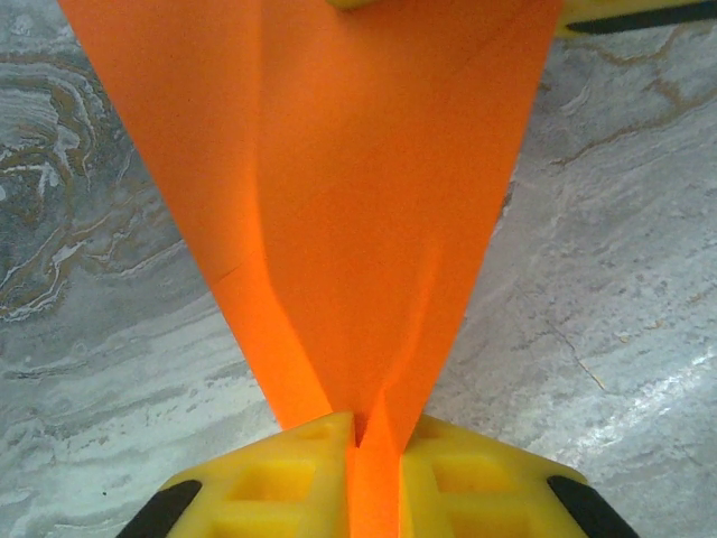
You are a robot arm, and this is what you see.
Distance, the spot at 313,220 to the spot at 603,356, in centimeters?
It's about 7.5 cm.

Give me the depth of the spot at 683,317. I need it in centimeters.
10.1 cm, roughly.

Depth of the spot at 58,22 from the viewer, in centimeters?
I'd say 12.7 cm.

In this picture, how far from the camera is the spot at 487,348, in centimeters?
Roughly 10.7 cm.

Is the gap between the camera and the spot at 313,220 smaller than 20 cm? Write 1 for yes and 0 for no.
1

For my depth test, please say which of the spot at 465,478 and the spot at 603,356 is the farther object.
The spot at 603,356 sits farther back.

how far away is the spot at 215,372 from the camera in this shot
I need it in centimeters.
The spot at 215,372 sits about 11.7 cm away.

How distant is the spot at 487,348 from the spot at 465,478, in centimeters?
I get 4.1 cm.

